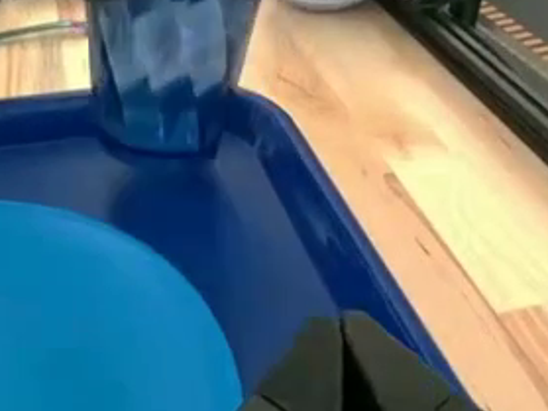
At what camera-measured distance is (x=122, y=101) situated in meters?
0.307

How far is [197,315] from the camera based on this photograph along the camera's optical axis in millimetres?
253

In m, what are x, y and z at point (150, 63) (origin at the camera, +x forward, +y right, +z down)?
(0.291, -0.056, -0.063)

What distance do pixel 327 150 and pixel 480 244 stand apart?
10.6 cm

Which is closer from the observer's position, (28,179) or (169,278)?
(169,278)

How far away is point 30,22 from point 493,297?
1.276 feet

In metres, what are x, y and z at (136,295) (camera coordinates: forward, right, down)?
(0.264, -0.057, 0.038)

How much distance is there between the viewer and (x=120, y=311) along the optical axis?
0.853 ft

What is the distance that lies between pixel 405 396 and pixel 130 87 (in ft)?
0.832

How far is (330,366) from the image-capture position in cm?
8.2

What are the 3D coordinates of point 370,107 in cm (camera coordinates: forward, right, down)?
(42.1, 6.2, -6.3)

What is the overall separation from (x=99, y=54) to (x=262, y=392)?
0.254 meters

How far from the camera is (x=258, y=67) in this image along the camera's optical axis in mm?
454

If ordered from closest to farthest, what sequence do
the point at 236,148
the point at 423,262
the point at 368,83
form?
the point at 423,262
the point at 236,148
the point at 368,83

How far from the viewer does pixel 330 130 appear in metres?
0.396

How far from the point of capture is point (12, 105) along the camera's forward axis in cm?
36.0

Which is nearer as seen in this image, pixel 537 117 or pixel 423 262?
pixel 423 262

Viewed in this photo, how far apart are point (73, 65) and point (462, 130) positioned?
0.262m

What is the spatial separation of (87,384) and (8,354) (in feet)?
0.124

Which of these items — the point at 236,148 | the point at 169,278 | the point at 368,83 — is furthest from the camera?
the point at 368,83

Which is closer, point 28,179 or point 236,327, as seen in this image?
point 236,327

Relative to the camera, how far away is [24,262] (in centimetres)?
28.1

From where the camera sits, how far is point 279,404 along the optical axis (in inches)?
2.78
